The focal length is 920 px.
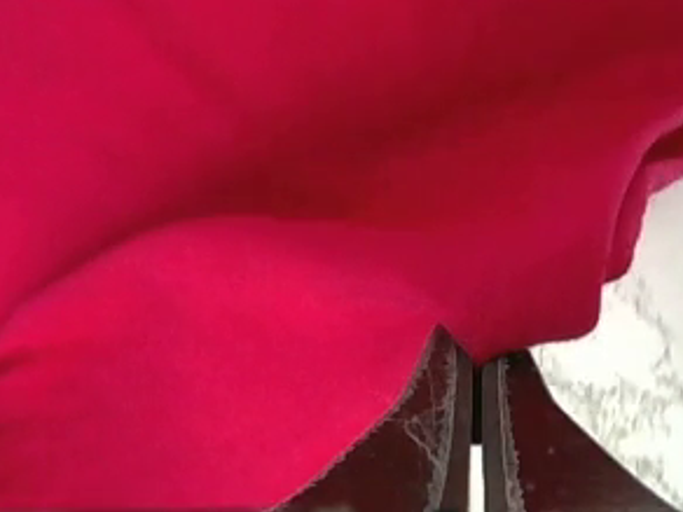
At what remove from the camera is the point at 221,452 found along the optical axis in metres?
0.35

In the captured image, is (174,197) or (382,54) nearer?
(382,54)

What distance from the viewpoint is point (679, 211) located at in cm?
26.1

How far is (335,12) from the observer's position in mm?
278

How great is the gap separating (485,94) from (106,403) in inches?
7.78

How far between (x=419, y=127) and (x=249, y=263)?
68 millimetres

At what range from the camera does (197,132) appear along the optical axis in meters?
0.32

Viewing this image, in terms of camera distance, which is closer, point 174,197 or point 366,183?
point 366,183

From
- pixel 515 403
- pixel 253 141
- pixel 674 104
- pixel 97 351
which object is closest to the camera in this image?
pixel 515 403

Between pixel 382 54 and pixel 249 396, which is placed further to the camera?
pixel 249 396

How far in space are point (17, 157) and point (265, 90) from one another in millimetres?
112

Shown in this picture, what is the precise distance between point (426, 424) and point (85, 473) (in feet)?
1.01

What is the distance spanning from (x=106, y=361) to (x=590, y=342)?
18.3 centimetres

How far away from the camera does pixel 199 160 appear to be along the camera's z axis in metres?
0.32

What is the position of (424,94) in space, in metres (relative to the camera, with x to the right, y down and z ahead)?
(0.025, -0.049, 0.275)

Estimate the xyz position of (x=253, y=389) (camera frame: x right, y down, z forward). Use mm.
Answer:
(-29, 46, 327)

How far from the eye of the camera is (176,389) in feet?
1.15

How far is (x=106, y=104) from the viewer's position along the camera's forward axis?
1.086 feet

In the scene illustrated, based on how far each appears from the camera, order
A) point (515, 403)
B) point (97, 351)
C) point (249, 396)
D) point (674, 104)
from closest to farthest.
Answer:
1. point (515, 403)
2. point (674, 104)
3. point (249, 396)
4. point (97, 351)

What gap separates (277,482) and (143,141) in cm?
12.9

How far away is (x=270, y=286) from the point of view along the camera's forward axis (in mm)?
294

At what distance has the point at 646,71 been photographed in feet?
0.77

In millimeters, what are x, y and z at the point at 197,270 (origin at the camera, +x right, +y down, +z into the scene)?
(-46, 4, 312)
